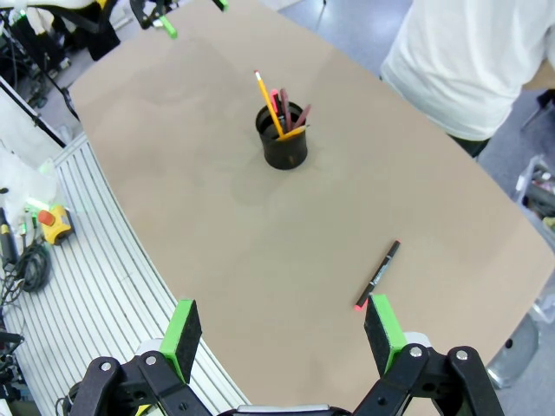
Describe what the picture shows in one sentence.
A robot gripper with green-tipped fingers is over a tan table that has a black cup of pencils and a black marker on it, with a person in a white top standing nearby.
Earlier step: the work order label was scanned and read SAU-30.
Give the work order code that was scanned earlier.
The scanned work order code was SAU-30.
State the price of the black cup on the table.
Can't tell from the photo.
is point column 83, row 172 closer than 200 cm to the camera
Yes.
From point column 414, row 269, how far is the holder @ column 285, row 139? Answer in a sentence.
Measured point to point, point column 414, row 269 and the holder @ column 285, row 139 are 30.0 cm apart.
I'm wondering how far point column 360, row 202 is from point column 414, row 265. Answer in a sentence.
From point column 414, row 265 to point column 360, row 202 it is 14.5 cm.
